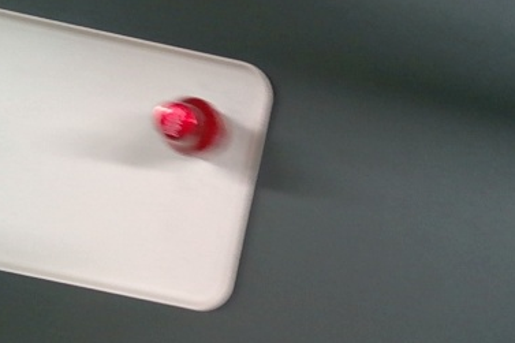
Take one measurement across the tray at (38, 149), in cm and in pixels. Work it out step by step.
True size ≈ 27.0 cm
Edges: (42, 278), (92, 30)
Size in pixels = sqrt((92 - 42)^2 + (278 - 30)^2) = 253 px
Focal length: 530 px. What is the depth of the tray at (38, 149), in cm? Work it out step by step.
Depth = focal length * true size / size in pixels = 530 * 27.0 / 253 = 56.6 cm
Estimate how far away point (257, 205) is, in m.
0.572
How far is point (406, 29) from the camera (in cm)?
56.0
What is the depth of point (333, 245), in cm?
57.9
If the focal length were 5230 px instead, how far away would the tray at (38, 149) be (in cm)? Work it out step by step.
Depth = focal length * true size / size in pixels = 5230 * 27.0 / 253 = 558.1 cm
